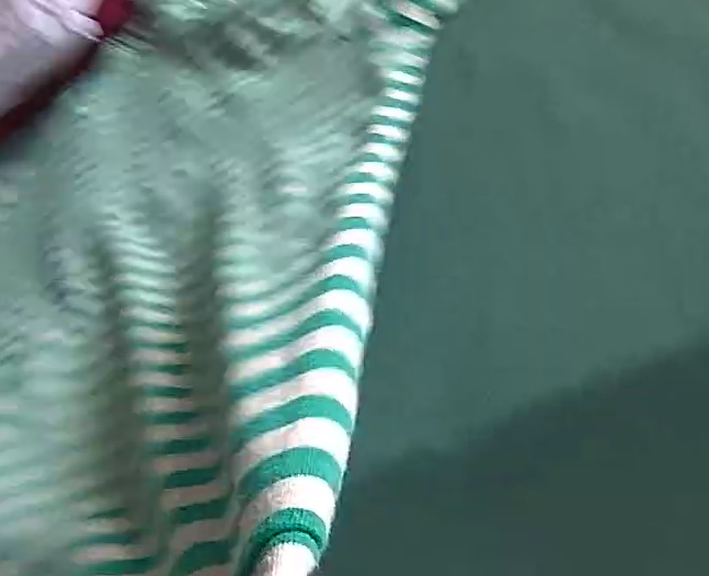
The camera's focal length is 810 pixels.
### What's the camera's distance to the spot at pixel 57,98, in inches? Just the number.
31.4

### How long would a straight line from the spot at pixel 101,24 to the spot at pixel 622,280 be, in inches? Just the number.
26.4

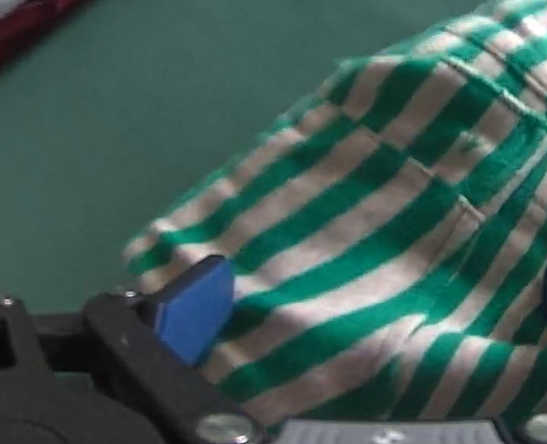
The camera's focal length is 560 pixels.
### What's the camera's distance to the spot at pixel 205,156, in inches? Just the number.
10.2

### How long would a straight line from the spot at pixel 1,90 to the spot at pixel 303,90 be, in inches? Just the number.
10.6

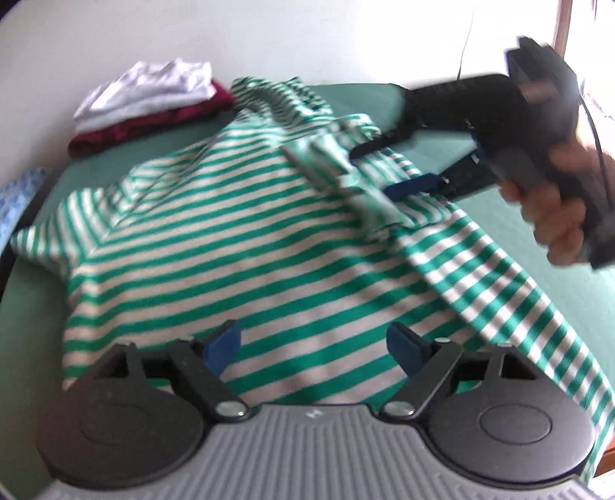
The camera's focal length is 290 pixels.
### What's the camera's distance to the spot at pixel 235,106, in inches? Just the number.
16.7

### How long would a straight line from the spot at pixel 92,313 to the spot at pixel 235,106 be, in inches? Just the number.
15.5

